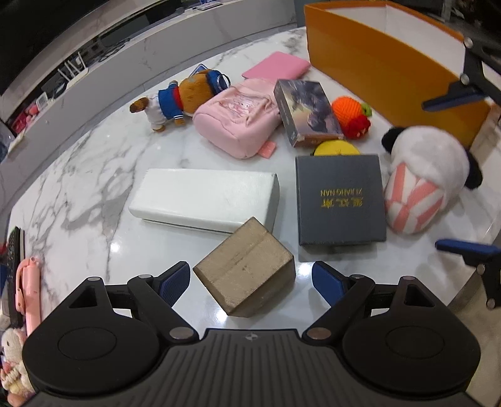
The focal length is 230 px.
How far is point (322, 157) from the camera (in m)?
0.18
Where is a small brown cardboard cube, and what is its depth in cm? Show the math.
Pixel: (246, 271)
Edges: (214, 299), (282, 244)
Size in the image = √((282 - 214)² + (299 - 244)²) = 87 px
True size ≈ 5.8 cm
Depth = focal length × true size / size in the image = 230 × 5.8 / 87 = 15.3 cm
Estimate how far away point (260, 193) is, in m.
0.21
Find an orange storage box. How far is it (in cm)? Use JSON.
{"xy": [385, 62], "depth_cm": 19.7}
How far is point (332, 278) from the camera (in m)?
0.11
